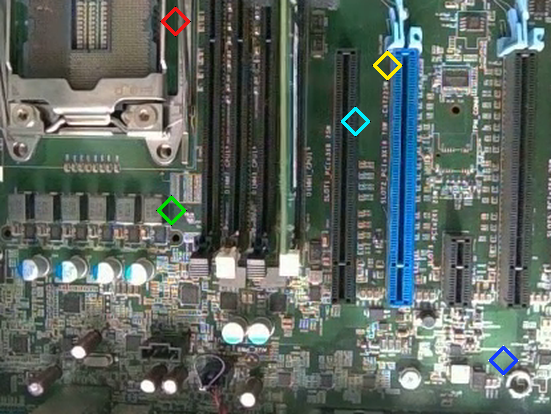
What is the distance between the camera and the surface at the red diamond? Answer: roughly 19.3 cm
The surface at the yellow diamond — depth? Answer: roughly 18.6 cm
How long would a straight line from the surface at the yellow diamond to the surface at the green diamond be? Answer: roughly 9.6 cm
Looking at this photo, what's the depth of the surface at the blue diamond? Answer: roughly 18.9 cm
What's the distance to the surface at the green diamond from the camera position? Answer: roughly 20.1 cm
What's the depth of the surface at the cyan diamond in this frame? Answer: roughly 18.5 cm
